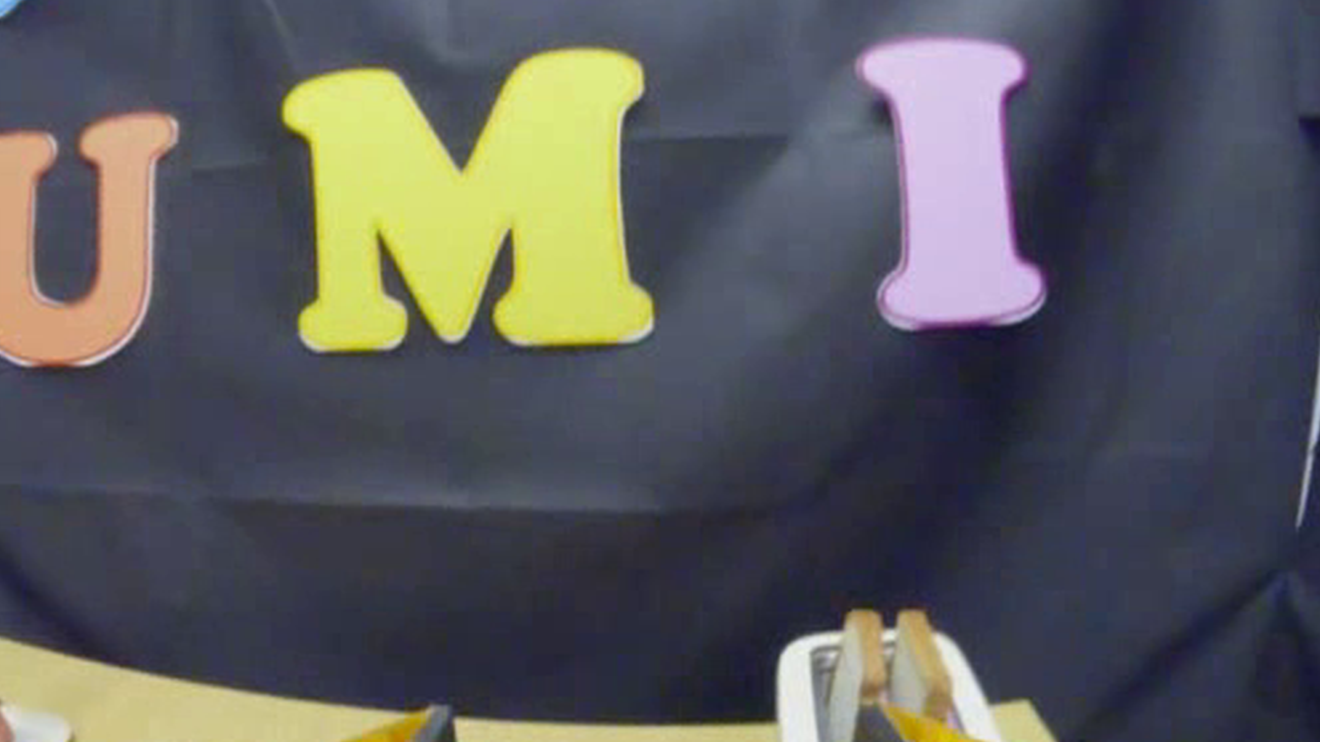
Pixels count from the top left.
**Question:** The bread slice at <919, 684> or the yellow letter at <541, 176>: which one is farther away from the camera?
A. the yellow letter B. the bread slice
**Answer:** A

